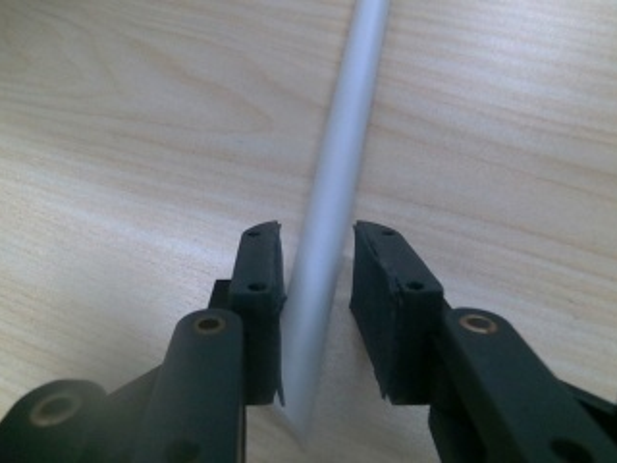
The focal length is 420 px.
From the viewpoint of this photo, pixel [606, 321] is 11.6cm away.
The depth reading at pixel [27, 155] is 13.2cm.
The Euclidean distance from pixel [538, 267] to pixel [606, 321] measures 2.1cm.
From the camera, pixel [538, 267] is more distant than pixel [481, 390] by 6.5cm.
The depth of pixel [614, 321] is 11.6cm.
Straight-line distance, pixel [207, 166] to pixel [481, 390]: 10.2cm.
